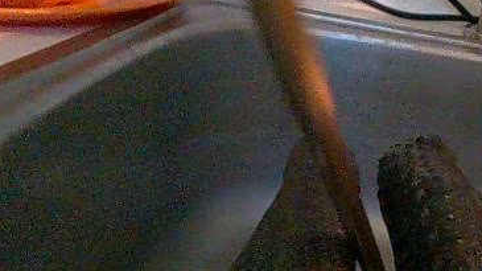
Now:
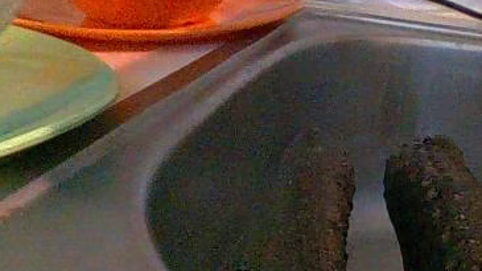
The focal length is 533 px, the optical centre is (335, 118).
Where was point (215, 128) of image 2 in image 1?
[75, 118]
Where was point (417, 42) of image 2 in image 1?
[317, 33]
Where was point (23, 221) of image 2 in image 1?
out of view
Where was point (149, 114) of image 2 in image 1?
out of view
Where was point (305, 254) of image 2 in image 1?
on the gripper
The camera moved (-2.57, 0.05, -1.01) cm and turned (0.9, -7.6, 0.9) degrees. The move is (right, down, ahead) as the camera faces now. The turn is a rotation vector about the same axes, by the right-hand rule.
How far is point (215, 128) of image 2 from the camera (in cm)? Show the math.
In image 1: (75, 118)
Lens distortion: small
With the camera's turn undone = (75, 118) rotated by (-0.9, 7.6, -0.9) degrees = (158, 129)
Shift in x = 158 - 215 = -57 px
Pixels from centre = 158 - 335 = -177 px
Depth = (focal length × move right - pixels from centre × move ahead) / shift = (533 × (-2.57) - (-177) × (-1.01)) / (-57) = (-1369.81 - 178.77) / (-57) = -1548.58 / (-57) = 27.2 cm
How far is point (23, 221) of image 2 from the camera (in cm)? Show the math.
In image 1: out of view, so can't triangulate
Estimated depth ≈ 15.6 cm
